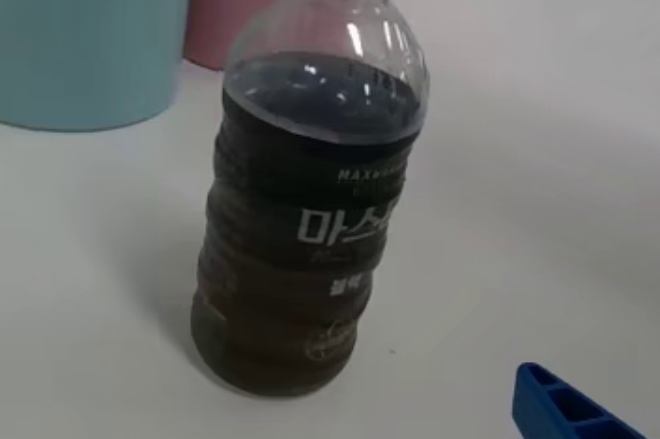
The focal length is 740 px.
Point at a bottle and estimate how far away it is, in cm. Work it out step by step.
Position in the image: (322, 113)
Opposite edges: (220, 130), (406, 156)
Size in the image = sqrt((406 - 220)^2 + (156 - 130)^2) = 188 px
True size ≈ 6.2 cm
Depth = focal length * true size / size in the image = 740 * 6.2 / 188 = 24.4 cm
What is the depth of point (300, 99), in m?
0.225
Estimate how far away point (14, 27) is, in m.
0.401
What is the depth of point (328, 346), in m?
0.280
